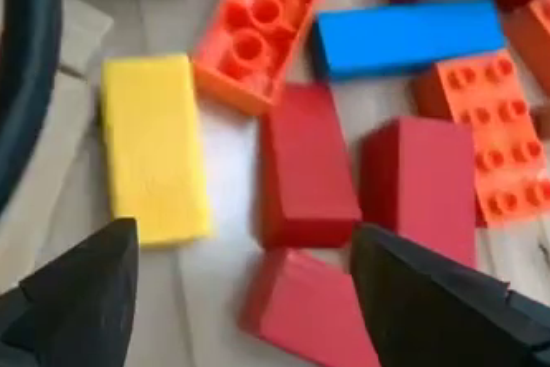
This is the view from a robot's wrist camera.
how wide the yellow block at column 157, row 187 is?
roughly 30 millimeters
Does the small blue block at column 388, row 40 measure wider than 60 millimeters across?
no
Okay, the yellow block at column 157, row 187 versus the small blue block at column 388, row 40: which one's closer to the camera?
the yellow block
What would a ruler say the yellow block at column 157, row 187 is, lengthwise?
roughly 60 millimeters
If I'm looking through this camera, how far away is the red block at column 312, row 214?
roughly 178 millimeters
